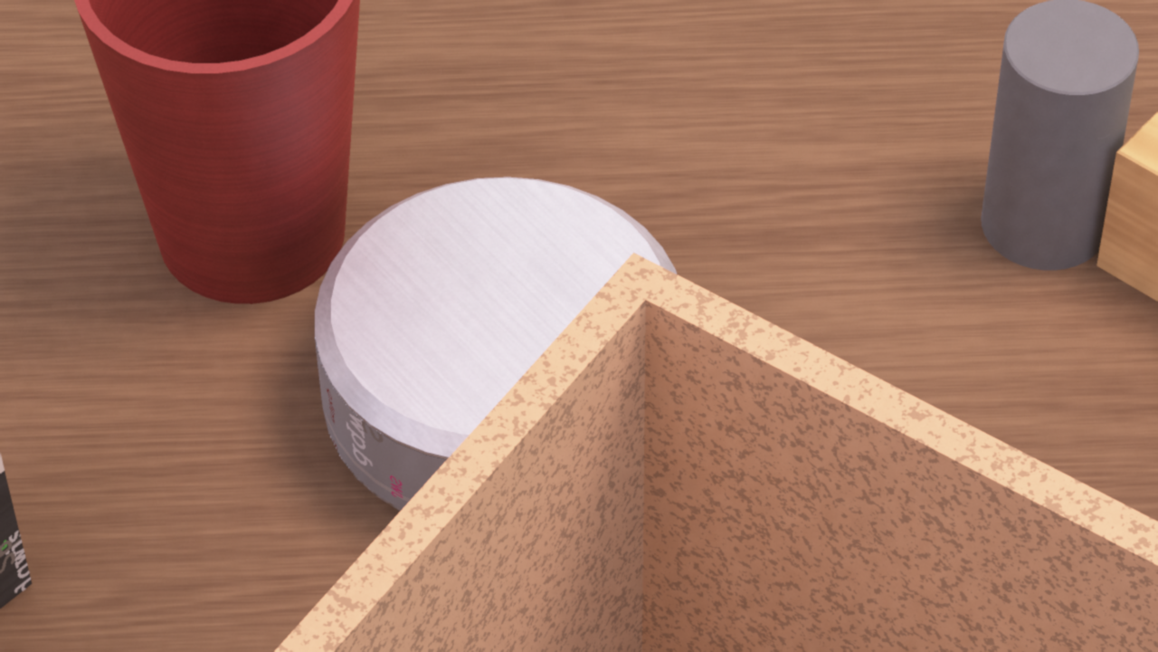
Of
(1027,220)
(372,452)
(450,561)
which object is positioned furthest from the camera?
(1027,220)

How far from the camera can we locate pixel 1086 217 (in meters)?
0.772

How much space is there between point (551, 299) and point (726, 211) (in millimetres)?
80

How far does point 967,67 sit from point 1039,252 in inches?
2.77

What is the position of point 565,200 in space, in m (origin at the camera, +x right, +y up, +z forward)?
(-0.003, 0.029, 0.754)

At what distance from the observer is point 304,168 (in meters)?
0.745

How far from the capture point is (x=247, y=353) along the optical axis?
77.0cm

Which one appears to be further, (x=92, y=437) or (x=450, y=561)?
(x=92, y=437)

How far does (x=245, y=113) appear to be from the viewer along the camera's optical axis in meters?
0.718

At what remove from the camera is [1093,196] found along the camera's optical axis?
767mm

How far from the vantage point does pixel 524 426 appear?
476mm

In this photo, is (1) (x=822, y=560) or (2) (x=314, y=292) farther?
(2) (x=314, y=292)

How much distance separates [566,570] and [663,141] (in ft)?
1.020

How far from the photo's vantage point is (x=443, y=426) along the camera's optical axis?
0.711 meters

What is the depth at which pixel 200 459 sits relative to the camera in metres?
0.750

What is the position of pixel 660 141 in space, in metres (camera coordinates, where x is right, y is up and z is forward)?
(0.021, 0.046, 0.813)

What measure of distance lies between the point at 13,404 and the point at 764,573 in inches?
11.39
